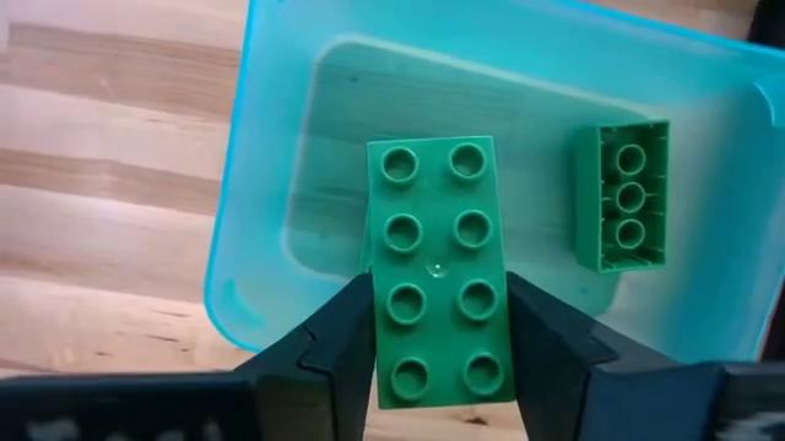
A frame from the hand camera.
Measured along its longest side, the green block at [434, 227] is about 6.3 centimetres.
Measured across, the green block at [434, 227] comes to 3.1 centimetres.
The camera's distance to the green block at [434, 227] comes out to 9.6 centimetres.
